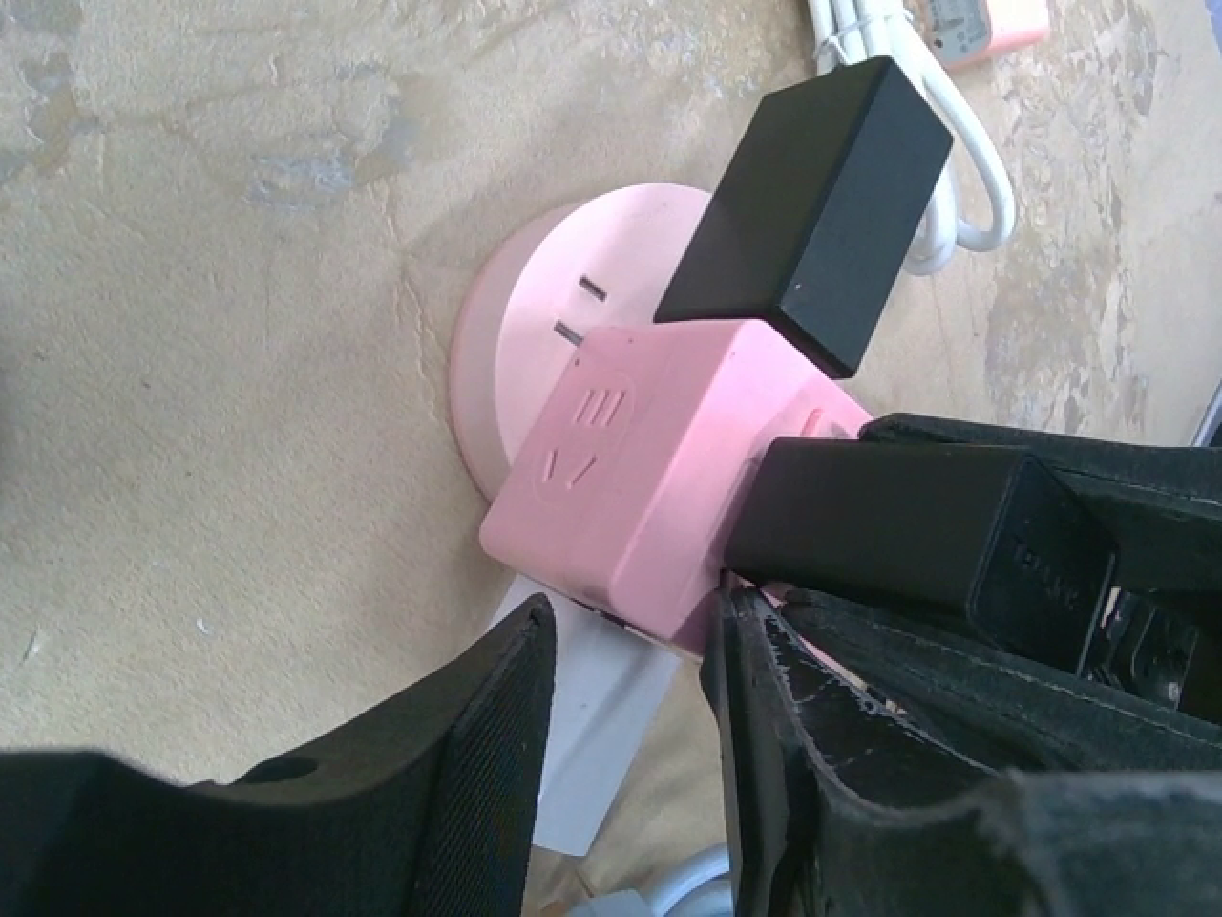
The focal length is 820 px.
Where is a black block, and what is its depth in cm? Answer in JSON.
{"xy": [797, 253], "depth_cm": 17.0}
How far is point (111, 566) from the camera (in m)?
0.165
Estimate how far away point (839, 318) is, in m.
0.175
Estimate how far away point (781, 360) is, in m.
0.150
